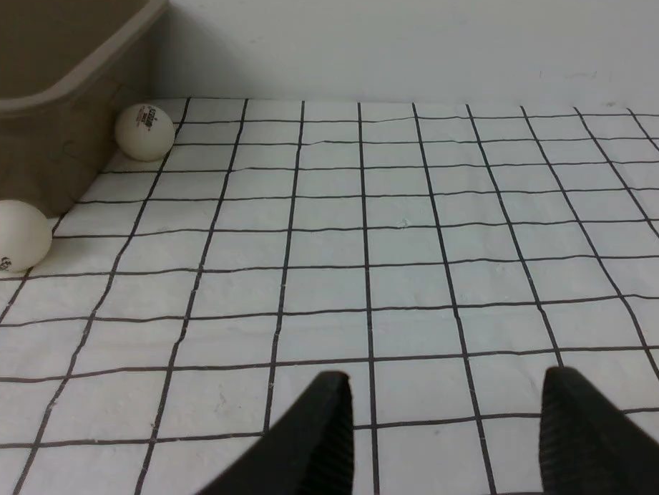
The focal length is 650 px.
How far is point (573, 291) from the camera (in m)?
0.38
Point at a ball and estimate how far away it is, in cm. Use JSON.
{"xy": [8, 227], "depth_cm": 35.6}
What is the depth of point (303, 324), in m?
0.35
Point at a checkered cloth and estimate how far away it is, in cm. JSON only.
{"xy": [431, 248], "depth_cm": 40.9}
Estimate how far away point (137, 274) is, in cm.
37.7
